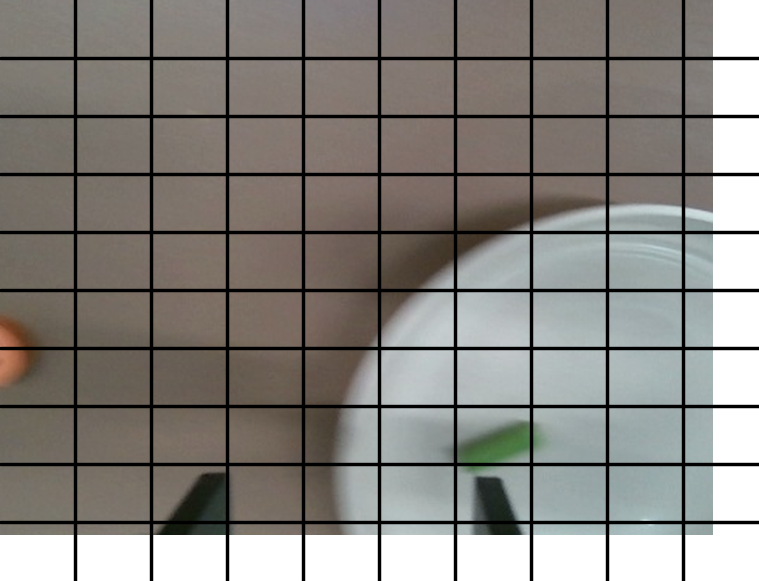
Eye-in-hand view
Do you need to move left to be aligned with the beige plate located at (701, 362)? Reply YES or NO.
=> NO
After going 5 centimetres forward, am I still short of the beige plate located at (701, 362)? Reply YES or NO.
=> YES
